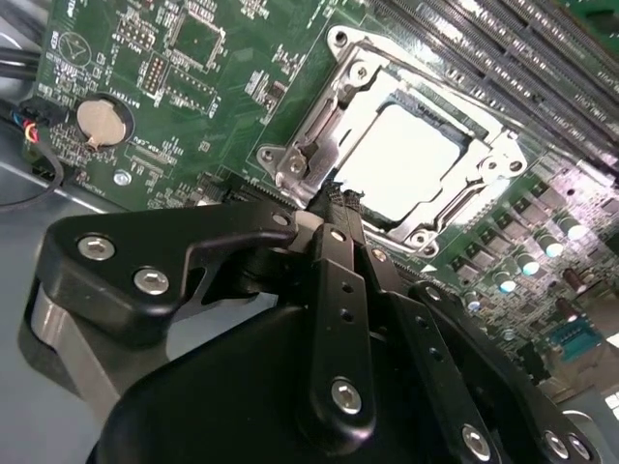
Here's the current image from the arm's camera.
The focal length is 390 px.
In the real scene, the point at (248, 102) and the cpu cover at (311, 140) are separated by 0.030 m, point to point.
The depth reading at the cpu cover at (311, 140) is 0.159 m.
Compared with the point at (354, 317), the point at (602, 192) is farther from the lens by 0.090 m.
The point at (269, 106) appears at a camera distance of 0.157 m.
